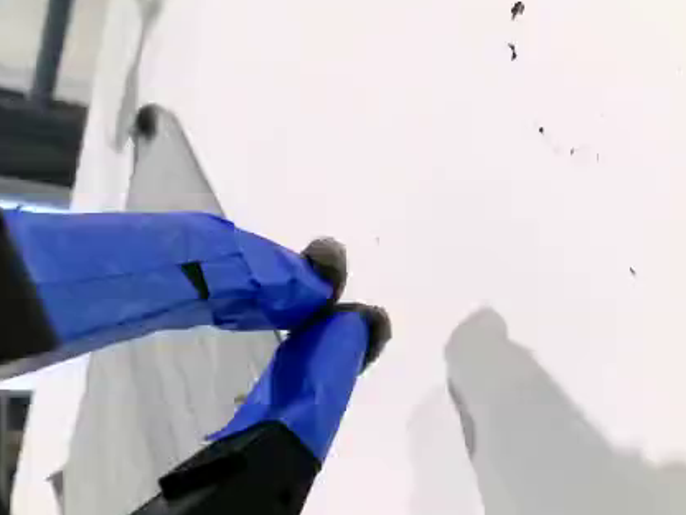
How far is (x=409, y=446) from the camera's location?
15.8cm

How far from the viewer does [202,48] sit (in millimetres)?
342

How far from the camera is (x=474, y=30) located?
0.520 feet

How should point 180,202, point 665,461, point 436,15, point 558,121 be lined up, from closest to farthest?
point 665,461 < point 558,121 < point 436,15 < point 180,202

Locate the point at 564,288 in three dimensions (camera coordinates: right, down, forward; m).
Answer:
(0.038, 0.005, 0.125)

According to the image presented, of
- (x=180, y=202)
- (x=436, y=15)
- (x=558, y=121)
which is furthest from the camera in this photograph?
(x=180, y=202)

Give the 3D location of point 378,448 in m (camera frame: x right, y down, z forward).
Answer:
(0.008, 0.043, 0.169)

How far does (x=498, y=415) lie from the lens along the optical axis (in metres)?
0.14

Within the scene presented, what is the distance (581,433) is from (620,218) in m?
0.04

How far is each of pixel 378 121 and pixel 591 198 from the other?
80 mm

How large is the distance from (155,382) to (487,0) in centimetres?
22.3

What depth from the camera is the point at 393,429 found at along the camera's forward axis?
165 millimetres

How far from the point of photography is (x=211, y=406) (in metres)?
0.26

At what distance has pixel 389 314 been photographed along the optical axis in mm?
173

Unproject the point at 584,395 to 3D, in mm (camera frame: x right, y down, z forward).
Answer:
(39, 22, 119)

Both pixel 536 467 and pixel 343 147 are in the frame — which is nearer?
pixel 536 467

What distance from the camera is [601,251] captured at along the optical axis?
4.70 inches

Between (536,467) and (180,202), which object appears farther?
(180,202)

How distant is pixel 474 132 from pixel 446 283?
32 mm

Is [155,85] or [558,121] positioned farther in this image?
[155,85]

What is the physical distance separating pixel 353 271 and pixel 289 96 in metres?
0.08

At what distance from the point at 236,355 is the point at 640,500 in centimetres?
16.0

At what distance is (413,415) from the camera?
159 mm
